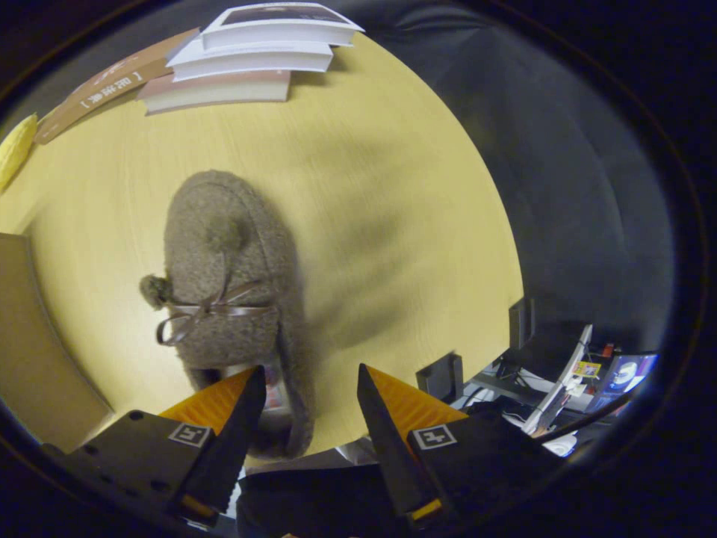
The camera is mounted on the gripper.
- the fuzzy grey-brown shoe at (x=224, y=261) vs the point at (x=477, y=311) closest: the fuzzy grey-brown shoe at (x=224, y=261)
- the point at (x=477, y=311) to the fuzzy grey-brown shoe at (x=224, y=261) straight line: 28 centimeters
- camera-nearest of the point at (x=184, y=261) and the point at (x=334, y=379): the point at (x=184, y=261)
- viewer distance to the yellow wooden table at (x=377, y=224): 22 centimeters
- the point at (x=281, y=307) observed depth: 13 centimeters
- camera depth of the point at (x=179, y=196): 12 centimeters
